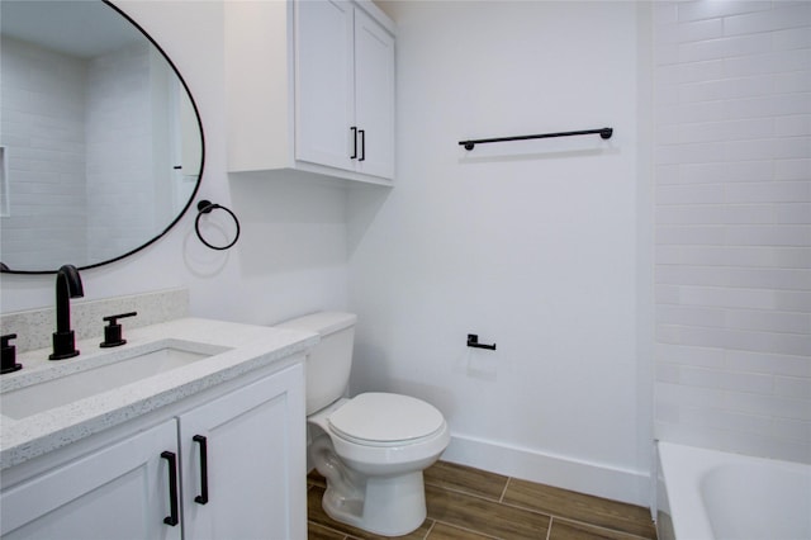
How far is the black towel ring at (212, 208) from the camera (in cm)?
157.9
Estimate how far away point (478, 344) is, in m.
2.17
